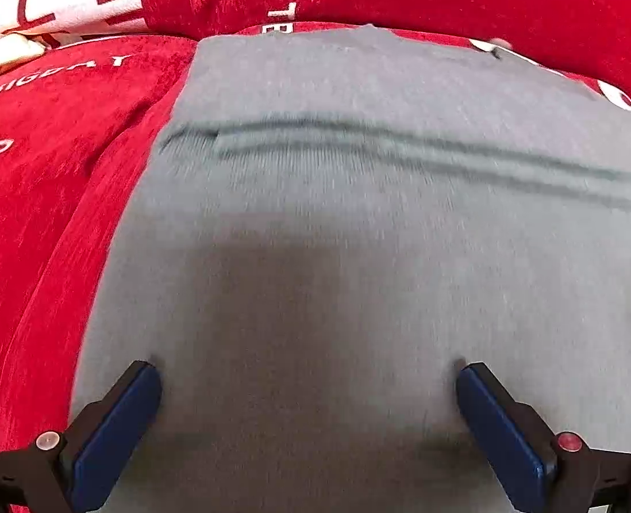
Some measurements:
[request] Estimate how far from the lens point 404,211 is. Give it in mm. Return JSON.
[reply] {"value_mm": 150}
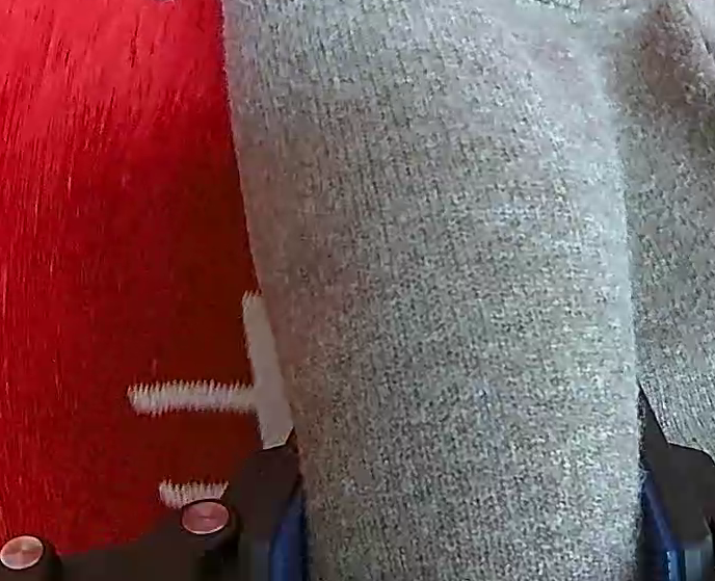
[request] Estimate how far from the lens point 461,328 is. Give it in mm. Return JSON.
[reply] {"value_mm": 86}
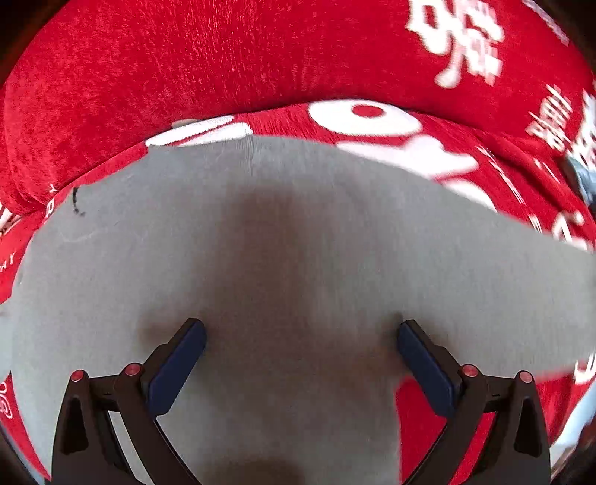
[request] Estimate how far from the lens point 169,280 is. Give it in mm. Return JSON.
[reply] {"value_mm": 121}
